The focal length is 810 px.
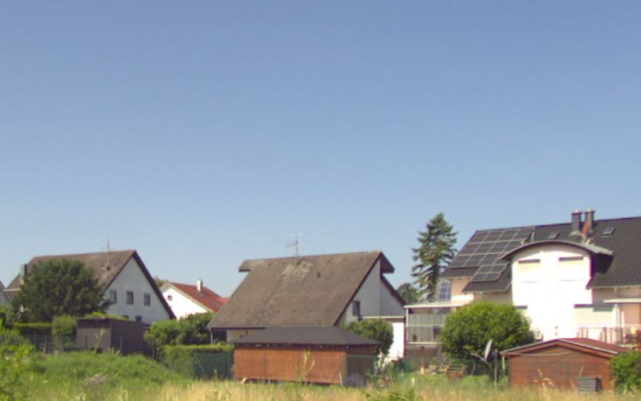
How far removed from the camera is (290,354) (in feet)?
129

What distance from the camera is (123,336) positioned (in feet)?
134

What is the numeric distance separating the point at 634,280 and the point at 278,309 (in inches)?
1004

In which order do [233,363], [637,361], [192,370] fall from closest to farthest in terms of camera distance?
[637,361] → [192,370] → [233,363]

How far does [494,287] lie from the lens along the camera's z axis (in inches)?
2164

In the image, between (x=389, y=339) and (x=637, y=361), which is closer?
(x=637, y=361)

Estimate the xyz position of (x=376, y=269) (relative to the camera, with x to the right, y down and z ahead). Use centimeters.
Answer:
(427, 540, 6596)

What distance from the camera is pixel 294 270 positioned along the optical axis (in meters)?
68.7

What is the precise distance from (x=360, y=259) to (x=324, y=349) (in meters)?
28.5

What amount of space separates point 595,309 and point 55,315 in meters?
38.4

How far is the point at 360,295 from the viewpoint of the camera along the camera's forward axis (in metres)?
63.5

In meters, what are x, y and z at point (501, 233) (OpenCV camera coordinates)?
(12.82, 2.56, 62.19)

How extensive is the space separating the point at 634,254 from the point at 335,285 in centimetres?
2096

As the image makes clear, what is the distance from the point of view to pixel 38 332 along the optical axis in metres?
53.6

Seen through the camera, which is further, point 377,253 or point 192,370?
point 377,253

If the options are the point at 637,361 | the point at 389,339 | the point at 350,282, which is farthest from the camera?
the point at 350,282

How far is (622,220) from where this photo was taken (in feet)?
191

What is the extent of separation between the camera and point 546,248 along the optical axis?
176 feet

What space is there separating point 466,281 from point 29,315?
31.7 m

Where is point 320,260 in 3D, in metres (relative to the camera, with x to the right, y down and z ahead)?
(-0.14, 4.89, 68.77)

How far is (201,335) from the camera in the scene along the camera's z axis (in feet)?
236

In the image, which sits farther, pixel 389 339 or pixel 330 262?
pixel 330 262

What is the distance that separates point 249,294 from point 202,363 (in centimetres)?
2551
